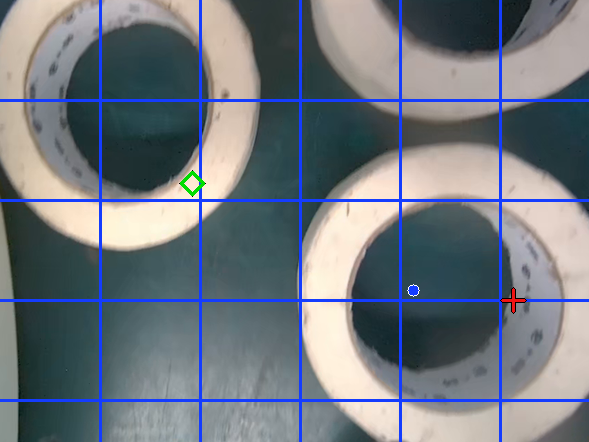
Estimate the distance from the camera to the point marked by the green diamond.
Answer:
About 18.8 cm.
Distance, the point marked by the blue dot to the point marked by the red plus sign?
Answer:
About 4.4 cm.
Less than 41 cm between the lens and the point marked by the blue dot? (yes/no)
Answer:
Yes.
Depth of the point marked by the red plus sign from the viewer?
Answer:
About 23.6 cm.
